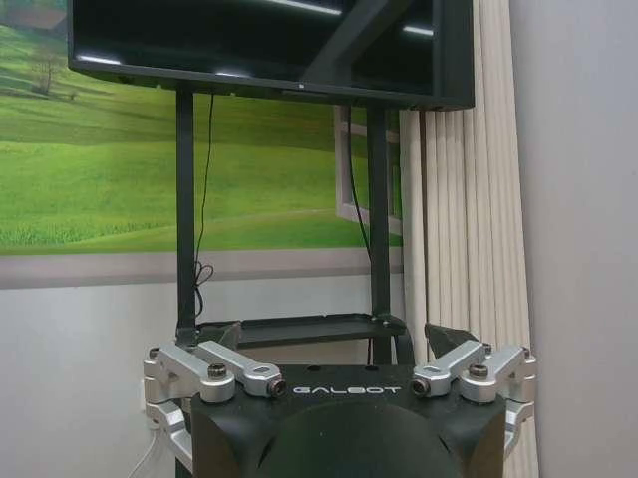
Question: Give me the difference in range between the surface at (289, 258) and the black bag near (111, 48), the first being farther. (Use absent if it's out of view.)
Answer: absent

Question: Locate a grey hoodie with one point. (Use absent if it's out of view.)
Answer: absent

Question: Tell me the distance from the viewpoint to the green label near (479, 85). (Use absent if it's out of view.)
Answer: absent

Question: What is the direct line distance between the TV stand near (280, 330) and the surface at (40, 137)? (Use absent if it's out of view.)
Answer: Between the TV stand near (280, 330) and the surface at (40, 137), the distance is 77.5 centimetres.

